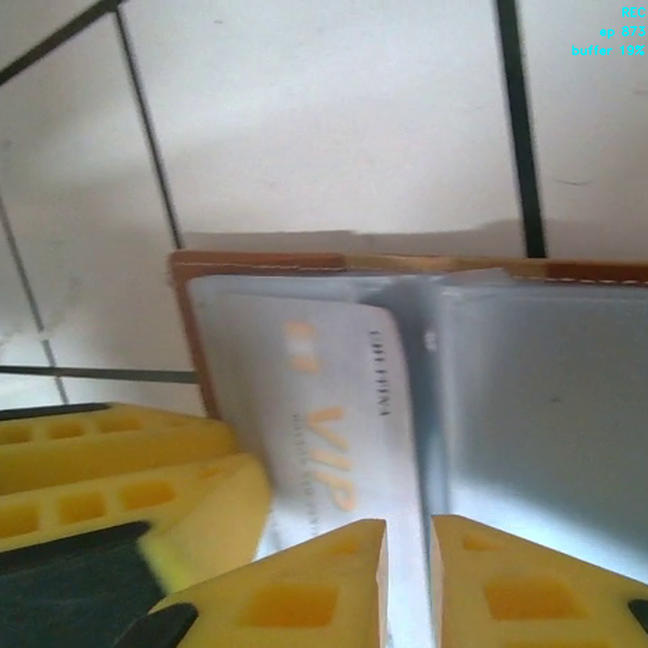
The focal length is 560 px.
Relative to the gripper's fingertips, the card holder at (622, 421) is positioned 3.3 cm right, 2.3 cm up and 0.3 cm forward.
